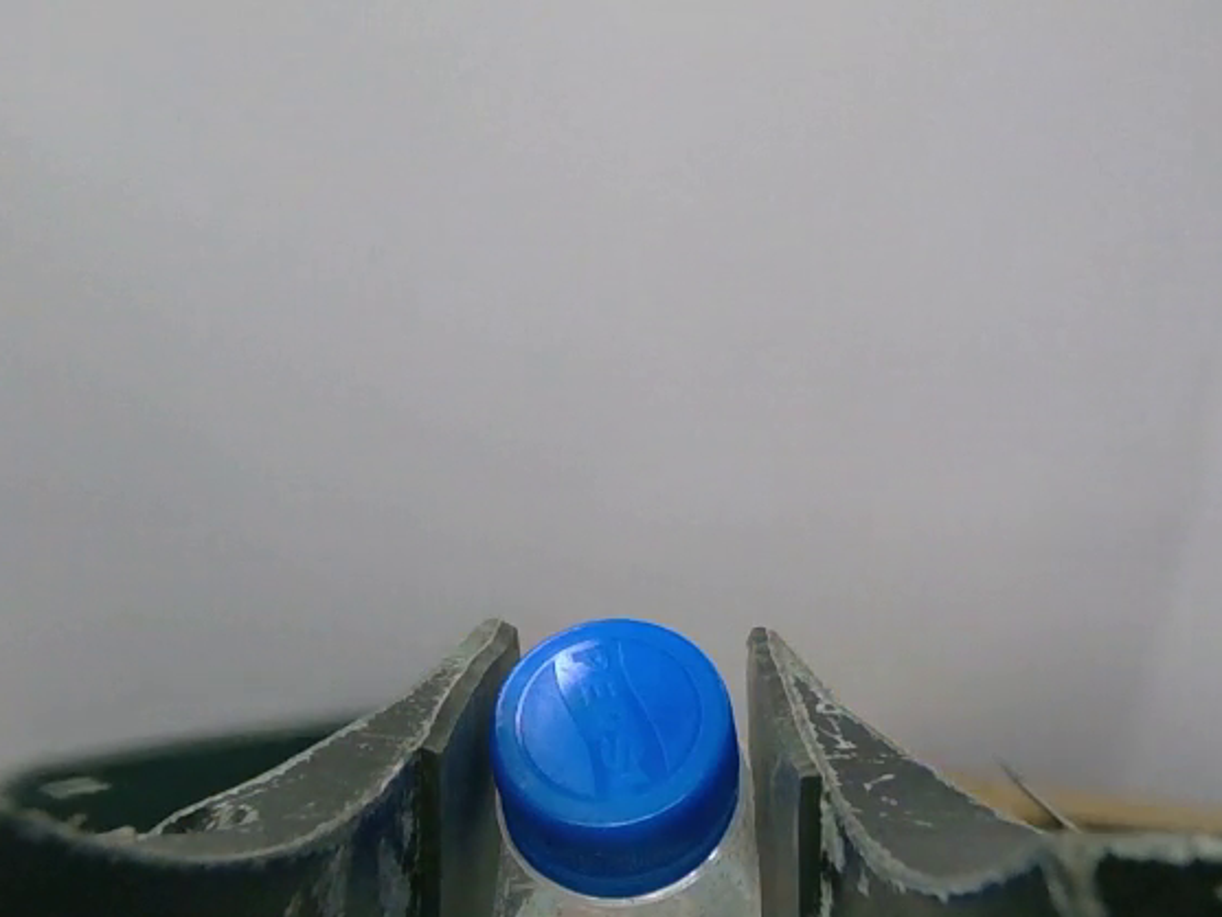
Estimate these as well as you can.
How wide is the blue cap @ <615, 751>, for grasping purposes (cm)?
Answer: approx. 2.8 centimeters
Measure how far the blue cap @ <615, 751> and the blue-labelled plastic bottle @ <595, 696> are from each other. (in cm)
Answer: approx. 0.8 centimeters
